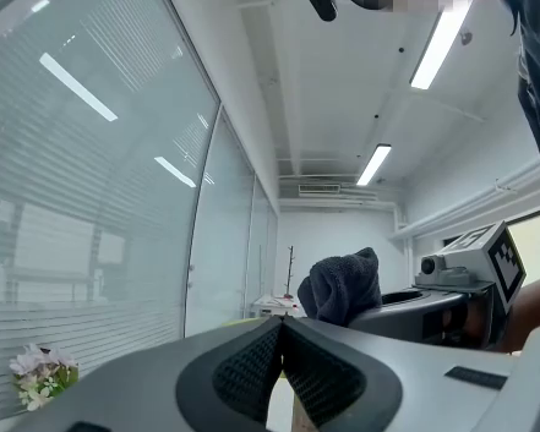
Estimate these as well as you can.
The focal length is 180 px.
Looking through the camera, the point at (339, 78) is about 185.4 centimetres away.
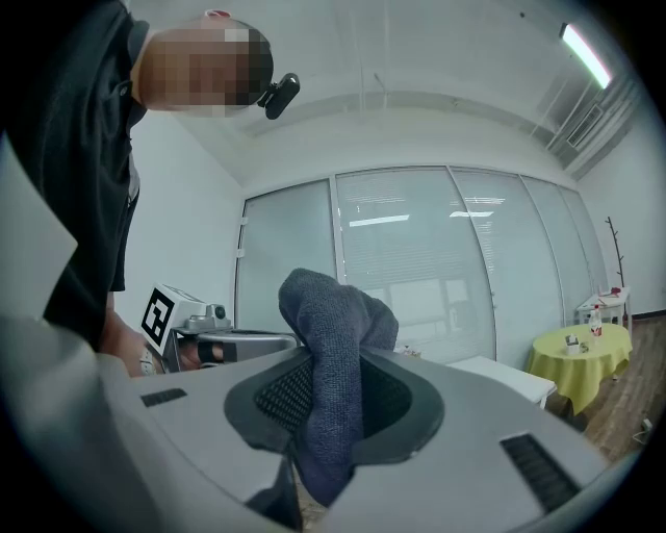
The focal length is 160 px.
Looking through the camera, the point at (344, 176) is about 129.6 centimetres away.
